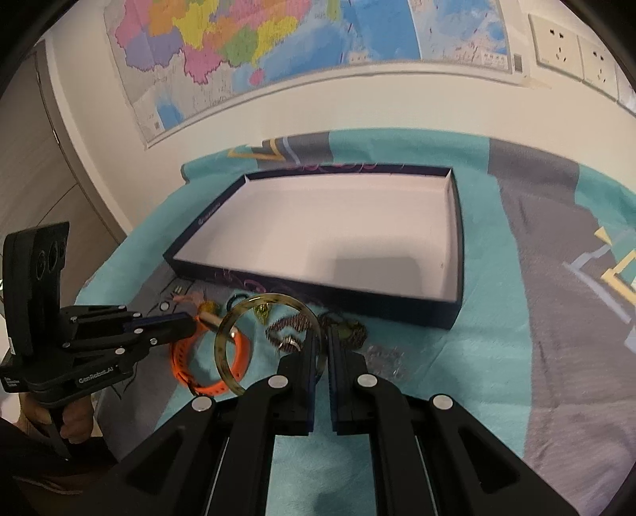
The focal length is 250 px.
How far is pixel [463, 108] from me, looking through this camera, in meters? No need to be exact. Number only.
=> 0.24
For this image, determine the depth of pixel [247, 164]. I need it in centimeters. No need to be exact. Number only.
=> 46
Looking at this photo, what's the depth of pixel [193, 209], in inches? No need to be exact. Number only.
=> 15
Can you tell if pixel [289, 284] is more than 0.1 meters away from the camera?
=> Yep.
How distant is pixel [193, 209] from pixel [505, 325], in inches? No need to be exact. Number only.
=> 18
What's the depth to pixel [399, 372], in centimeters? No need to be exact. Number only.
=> 14
